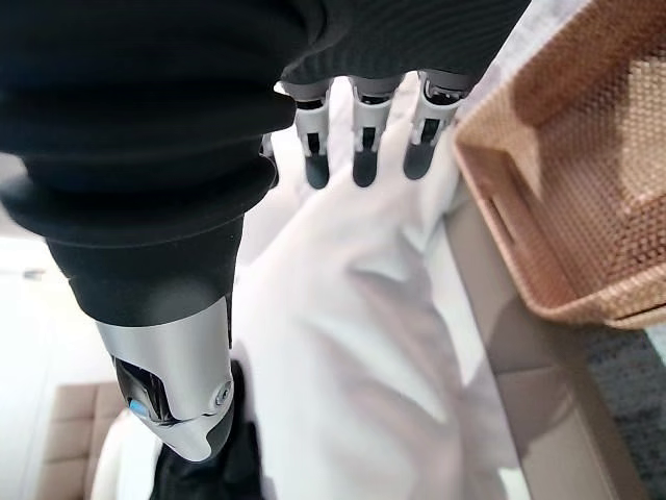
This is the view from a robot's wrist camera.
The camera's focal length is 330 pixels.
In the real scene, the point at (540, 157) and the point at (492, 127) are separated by 7.9 cm, point to point.
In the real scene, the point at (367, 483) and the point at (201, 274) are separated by 34.0 cm, point to point.
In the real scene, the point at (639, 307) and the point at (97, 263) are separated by 47.8 cm, point to point.
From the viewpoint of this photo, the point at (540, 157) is 46.5 cm away.
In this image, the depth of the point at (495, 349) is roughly 38.3 cm.
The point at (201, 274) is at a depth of 6.4 cm.
